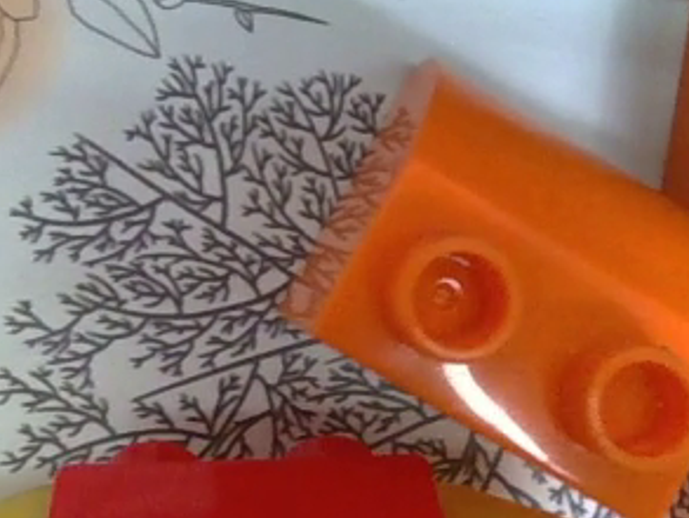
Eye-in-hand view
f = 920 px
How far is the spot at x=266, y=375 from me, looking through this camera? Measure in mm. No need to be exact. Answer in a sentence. The spot at x=266, y=375 sits 99 mm from the camera.
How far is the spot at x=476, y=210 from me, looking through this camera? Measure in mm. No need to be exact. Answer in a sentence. The spot at x=476, y=210 sits 73 mm from the camera.
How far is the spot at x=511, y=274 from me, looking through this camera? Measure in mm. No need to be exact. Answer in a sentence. The spot at x=511, y=274 sits 71 mm from the camera.
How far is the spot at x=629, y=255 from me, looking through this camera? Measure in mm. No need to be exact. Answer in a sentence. The spot at x=629, y=255 sits 78 mm from the camera.
